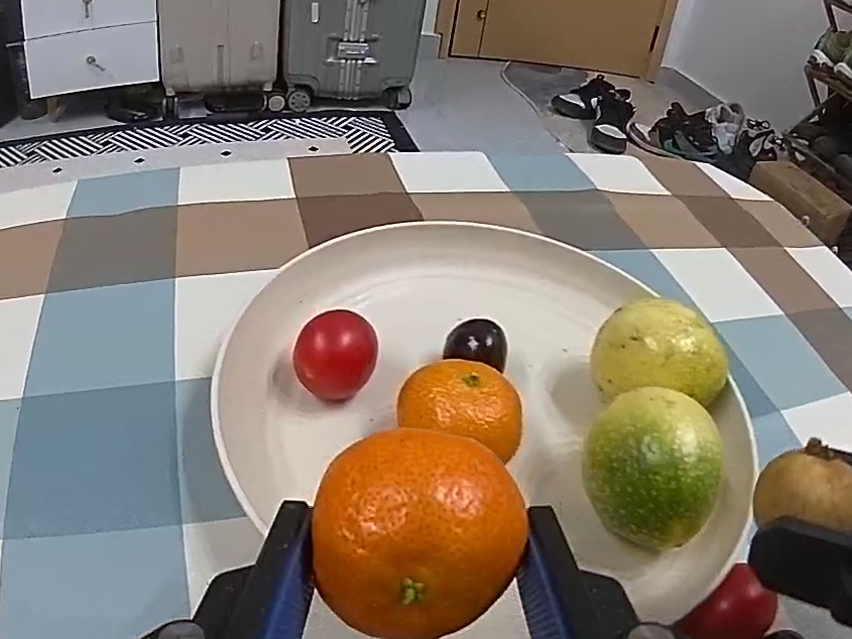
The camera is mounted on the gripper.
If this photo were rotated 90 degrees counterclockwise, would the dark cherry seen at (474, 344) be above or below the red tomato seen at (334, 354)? above
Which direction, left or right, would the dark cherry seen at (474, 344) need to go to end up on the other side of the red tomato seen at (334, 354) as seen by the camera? left
